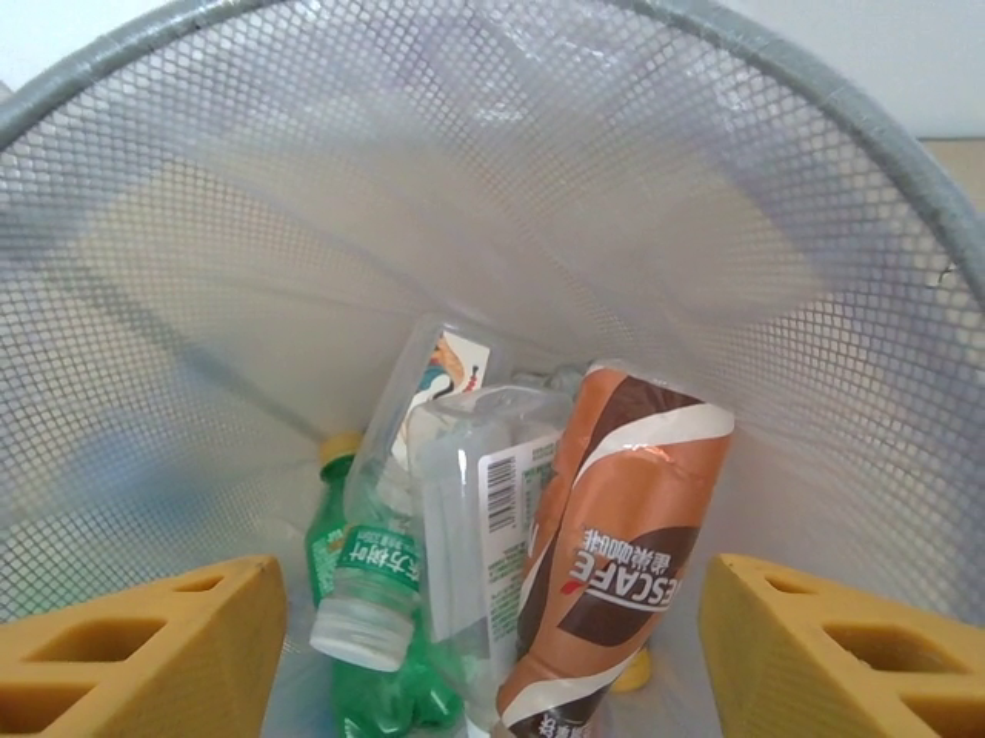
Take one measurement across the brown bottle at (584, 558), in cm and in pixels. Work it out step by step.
Real size ≈ 5.2 cm
Opposite edges: (532, 540), (676, 590)
Size in the image = √((676 - 532)² + (590 - 540)²) = 152 px
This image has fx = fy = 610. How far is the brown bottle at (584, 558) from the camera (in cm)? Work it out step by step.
Distance from the camera = focal length × real size / size in the image = 610 × 5.2 / 152 = 20.9 cm
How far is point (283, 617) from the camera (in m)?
0.096
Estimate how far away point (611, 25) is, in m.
0.151
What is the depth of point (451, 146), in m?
0.200
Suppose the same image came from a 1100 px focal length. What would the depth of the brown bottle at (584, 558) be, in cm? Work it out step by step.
Distance from the camera = focal length × real size / size in the image = 1100 × 5.2 / 152 = 37.6 cm
